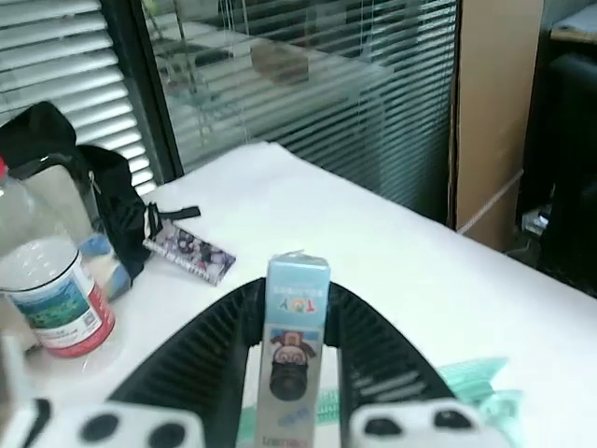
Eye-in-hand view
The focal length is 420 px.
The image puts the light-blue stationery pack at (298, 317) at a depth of five inches.
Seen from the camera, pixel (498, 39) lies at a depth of forty inches.
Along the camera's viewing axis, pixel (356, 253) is twenty inches out.
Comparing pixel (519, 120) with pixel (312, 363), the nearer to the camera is pixel (312, 363).
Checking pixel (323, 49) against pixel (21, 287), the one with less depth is pixel (21, 287).
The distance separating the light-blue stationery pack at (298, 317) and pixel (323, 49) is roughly thirty-one inches.
